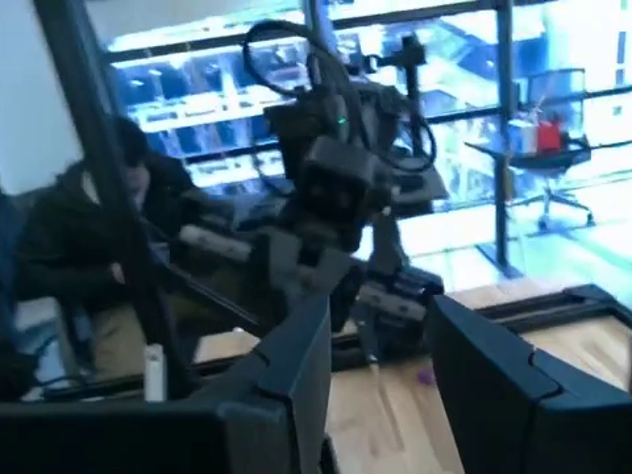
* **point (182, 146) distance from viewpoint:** 3355 mm.
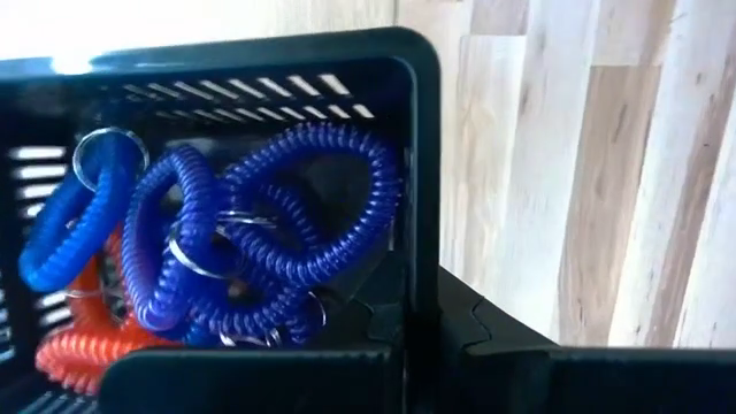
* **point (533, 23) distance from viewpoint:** 251 mm.
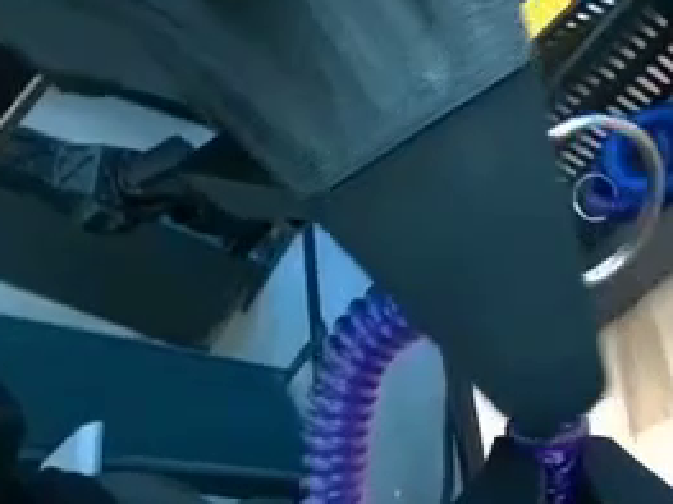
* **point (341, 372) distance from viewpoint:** 120 mm.
